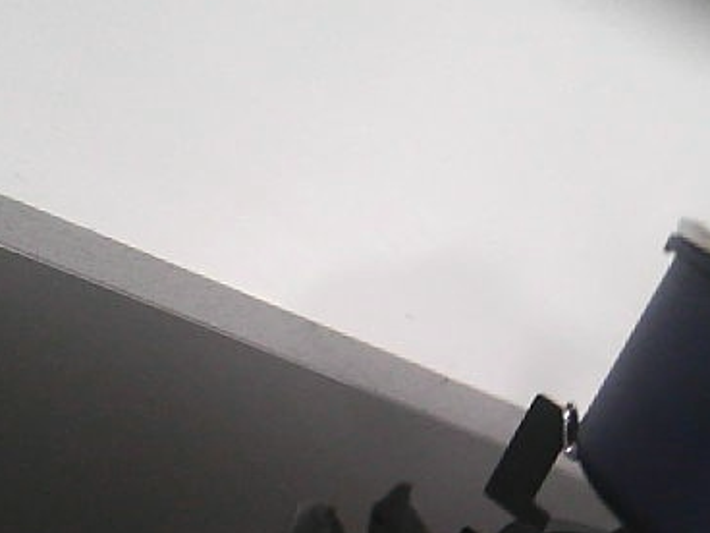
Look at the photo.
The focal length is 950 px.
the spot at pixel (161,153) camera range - 53.9 cm
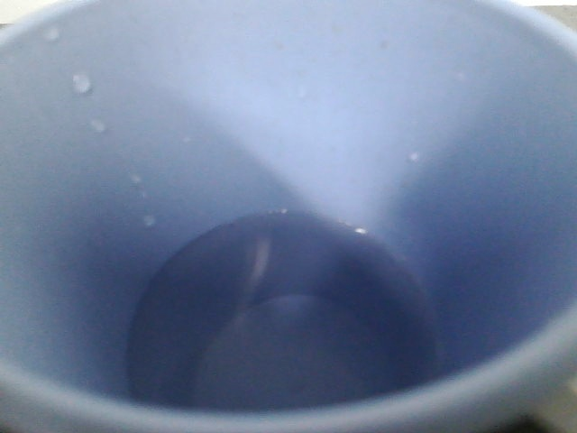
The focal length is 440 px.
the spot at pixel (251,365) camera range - 12.8 cm
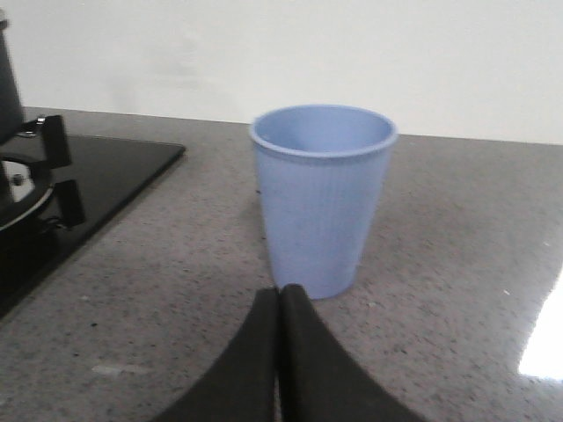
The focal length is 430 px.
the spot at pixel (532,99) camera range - 46.8 cm
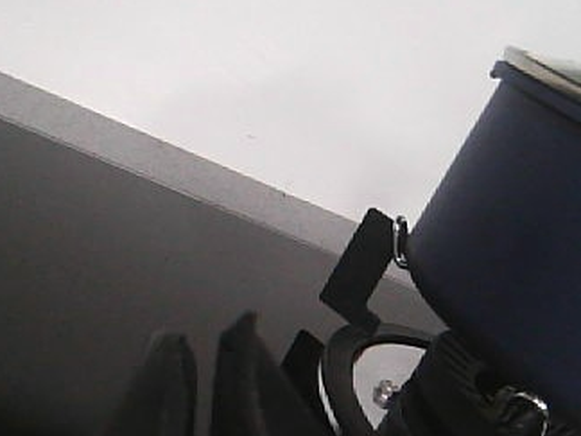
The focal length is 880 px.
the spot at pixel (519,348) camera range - 28.8 cm
